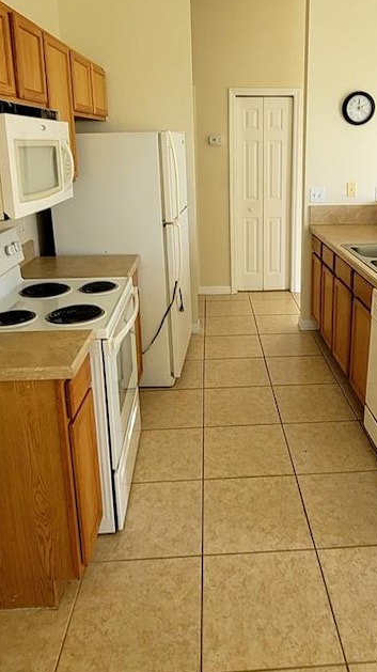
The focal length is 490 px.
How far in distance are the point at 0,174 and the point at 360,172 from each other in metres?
2.86

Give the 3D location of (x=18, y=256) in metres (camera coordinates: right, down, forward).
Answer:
(-0.86, -0.43, 2.55)

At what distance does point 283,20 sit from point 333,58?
1.28 meters

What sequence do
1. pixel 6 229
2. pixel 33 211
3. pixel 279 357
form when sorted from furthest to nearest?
pixel 279 357 → pixel 6 229 → pixel 33 211

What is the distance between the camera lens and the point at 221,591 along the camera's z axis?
1.96 meters

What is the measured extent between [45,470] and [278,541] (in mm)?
1002

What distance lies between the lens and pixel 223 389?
3.30 metres

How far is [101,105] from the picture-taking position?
329cm

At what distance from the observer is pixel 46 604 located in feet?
6.50

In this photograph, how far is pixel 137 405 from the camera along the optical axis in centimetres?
275

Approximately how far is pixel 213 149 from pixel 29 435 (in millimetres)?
3689

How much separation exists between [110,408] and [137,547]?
583 mm

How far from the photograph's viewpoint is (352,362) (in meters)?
2.91

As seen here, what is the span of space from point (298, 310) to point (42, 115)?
122 inches

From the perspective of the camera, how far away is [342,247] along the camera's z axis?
304 centimetres

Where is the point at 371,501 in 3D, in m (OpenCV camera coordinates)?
(0.85, 0.74, 2.32)

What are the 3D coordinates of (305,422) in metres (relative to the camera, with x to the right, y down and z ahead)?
(0.69, 0.48, 2.89)

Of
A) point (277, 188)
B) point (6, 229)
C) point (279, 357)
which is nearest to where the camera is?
point (6, 229)

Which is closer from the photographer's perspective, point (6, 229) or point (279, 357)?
point (6, 229)

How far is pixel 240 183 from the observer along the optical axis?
4747mm

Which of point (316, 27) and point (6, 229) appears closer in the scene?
point (6, 229)

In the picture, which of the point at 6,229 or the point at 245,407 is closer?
the point at 6,229

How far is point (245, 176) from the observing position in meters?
4.73
